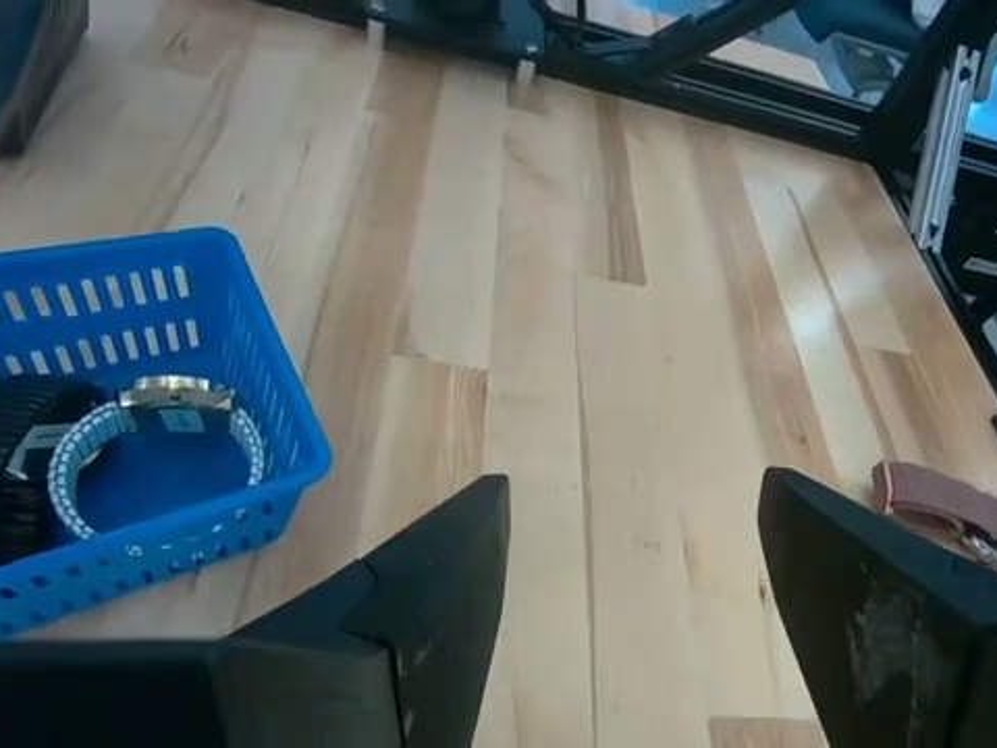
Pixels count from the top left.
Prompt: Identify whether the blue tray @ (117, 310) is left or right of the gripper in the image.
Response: left

